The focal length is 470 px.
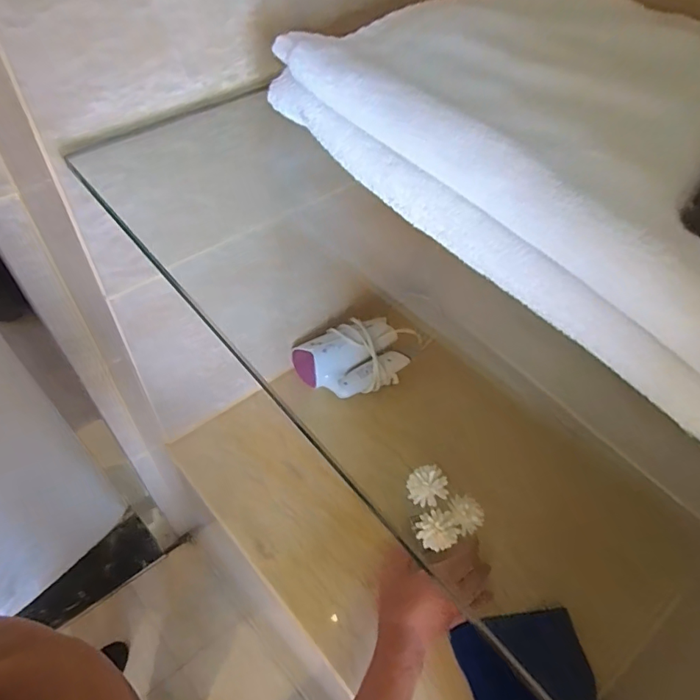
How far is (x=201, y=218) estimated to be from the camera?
1.473ft

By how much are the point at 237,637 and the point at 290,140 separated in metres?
1.264

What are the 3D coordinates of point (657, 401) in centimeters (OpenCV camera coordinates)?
(15.4, 3.0, 25.3)

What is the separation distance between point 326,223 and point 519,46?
0.870 ft

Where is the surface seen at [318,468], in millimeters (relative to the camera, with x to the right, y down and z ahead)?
(-46, 170, 641)

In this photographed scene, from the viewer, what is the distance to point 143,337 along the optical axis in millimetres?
491

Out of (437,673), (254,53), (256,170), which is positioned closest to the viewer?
(254,53)

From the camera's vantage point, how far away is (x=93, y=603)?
1180 mm

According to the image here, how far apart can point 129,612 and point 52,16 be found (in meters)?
1.385

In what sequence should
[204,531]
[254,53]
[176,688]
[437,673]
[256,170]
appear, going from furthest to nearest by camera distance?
[204,531], [176,688], [437,673], [256,170], [254,53]

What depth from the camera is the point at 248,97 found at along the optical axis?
40.2cm

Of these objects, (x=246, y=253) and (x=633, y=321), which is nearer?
(x=633, y=321)

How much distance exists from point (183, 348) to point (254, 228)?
159 mm

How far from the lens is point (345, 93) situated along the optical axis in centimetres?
30.8

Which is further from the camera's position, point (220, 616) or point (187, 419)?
point (220, 616)

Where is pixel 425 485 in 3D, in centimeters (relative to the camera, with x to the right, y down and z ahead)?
(7.8, 14.8, 49.0)

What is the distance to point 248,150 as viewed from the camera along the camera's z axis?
0.432 metres

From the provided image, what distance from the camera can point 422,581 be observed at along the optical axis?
0.486 meters

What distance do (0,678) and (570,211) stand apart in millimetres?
429

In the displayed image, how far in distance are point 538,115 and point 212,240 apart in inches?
11.74

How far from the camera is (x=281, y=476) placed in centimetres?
63.7

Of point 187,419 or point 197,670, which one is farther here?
point 197,670

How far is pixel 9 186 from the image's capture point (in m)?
0.493
